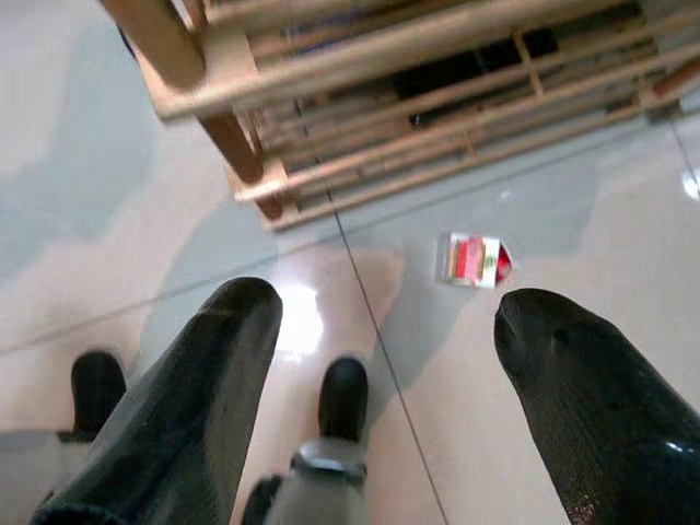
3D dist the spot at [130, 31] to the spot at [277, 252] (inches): 20.9
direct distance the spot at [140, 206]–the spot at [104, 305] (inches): 6.5
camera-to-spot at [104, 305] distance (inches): 26.4
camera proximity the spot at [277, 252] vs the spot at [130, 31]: spot at [130, 31]
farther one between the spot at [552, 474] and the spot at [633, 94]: spot at [633, 94]
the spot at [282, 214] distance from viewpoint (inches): 23.8
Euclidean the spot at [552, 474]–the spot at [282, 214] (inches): 21.7
